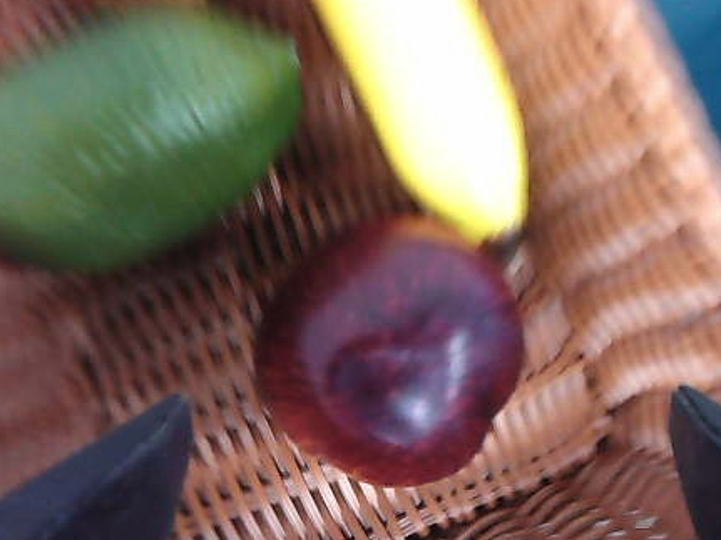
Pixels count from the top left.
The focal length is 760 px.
If something struck the green oval fruit at 122,136 on its right as seen in the photo, would the green oval fruit at 122,136 move toward the middle or the edge of the frame?
The edge

On a mirror-reversed display of this view, which side of the plum at 392,351 would the green oval fruit at 122,136 show up on, right or left?
Right

If the picture were flipped upside down, would the green oval fruit at 122,136 be above the plum at 392,351?
No

